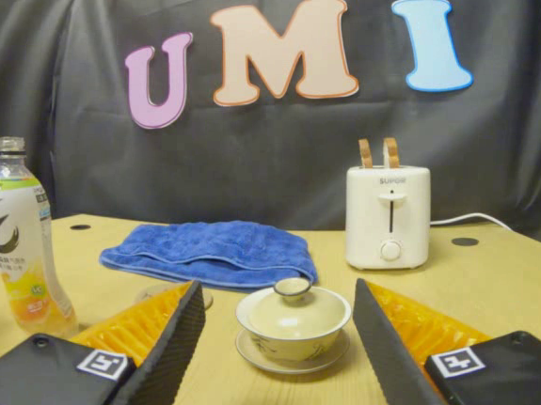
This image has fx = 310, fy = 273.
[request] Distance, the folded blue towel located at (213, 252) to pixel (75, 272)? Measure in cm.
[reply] I get 23.1 centimetres.
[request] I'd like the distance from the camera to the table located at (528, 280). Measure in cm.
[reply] It's roughly 28.9 centimetres from the lens.
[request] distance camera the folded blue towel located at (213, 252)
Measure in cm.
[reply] About 42.6 centimetres.
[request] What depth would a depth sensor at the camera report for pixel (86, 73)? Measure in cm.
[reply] Approximately 80.9 centimetres.
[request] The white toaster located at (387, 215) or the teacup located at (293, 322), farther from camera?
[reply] The white toaster is further away.
